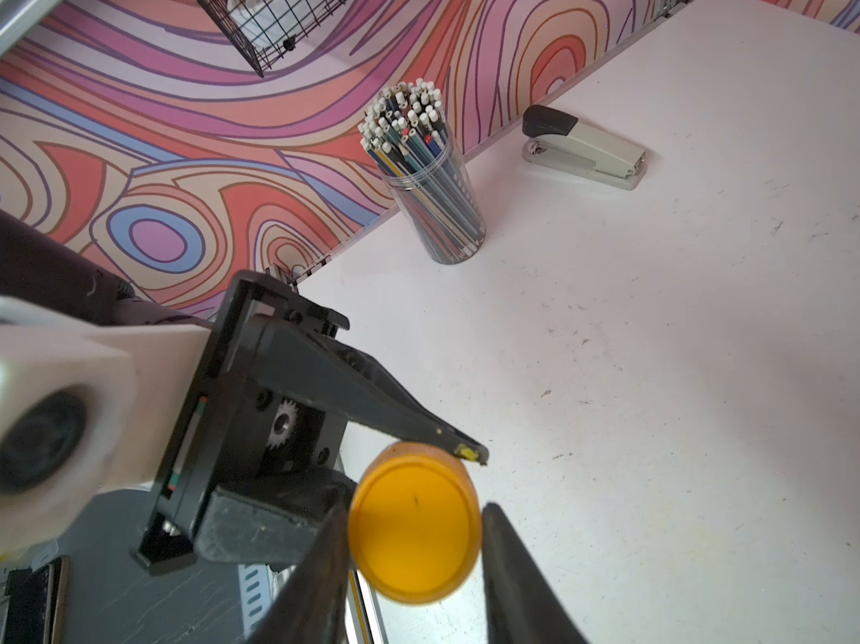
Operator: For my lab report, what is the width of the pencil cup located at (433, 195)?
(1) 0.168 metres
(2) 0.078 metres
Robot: 2
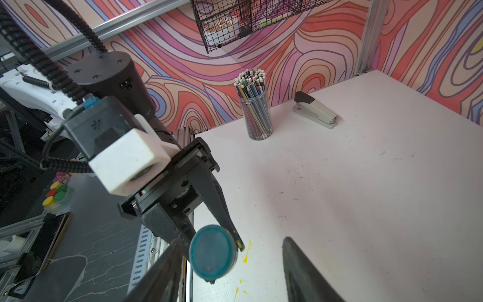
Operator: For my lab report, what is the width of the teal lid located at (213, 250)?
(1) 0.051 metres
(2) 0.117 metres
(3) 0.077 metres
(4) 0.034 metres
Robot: 4
